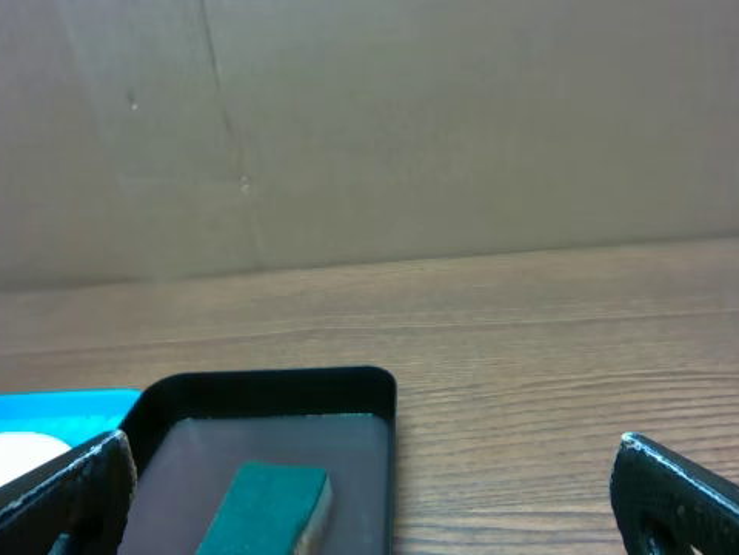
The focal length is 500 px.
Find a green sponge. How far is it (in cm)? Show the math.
Position in the image: (270, 518)
Endpoints: (219, 508), (328, 508)
Apparent size = 328 - 219 = 109 px
Actual size ~ 6.1 cm
Depth = focal length * actual size / apparent size = 500 * 6.1 / 109 = 28.0 cm
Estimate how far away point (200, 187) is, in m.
0.61
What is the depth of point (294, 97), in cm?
55.4
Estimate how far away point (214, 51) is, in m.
0.54
